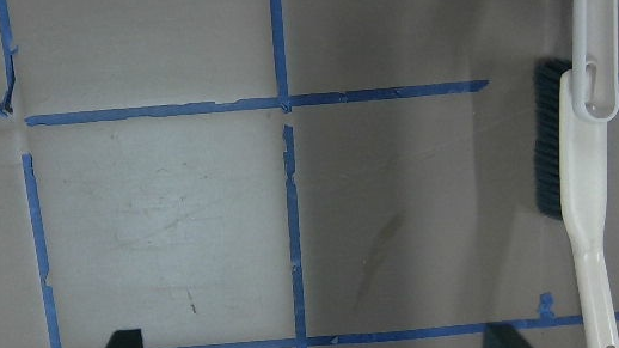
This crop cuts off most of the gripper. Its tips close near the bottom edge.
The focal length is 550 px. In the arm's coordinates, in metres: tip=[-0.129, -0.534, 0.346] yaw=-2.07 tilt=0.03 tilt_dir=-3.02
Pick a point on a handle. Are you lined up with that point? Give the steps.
Handle: pixel (595, 0)
Spot straight below the gripper: (275, 153)
Error right in the image ≈ 0.244 m
Error up in the image ≈ 0.124 m
Image right, in the arm's axes = (cos(yaw), sin(yaw)) = (cos(-2.07), sin(-2.07)) = (-0.479, -0.878)
Image up, in the arm's axes = (-sin(yaw), cos(yaw)) = (0.878, -0.479)
Move = error right × image right + error up × image up = 0.244 × (-0.479, -0.878) + 0.124 × (0.878, -0.479) = (-0.008, -0.274) m
New position = tip + move = (-0.129, -0.534) + (-0.008, -0.274) = (-0.137, -0.808) m
Distance to move = √((-0.008)² + (-0.274)²) = 0.274 m
Lined up (within 0.02 m)? 0.274 ≥ 0.02, so no
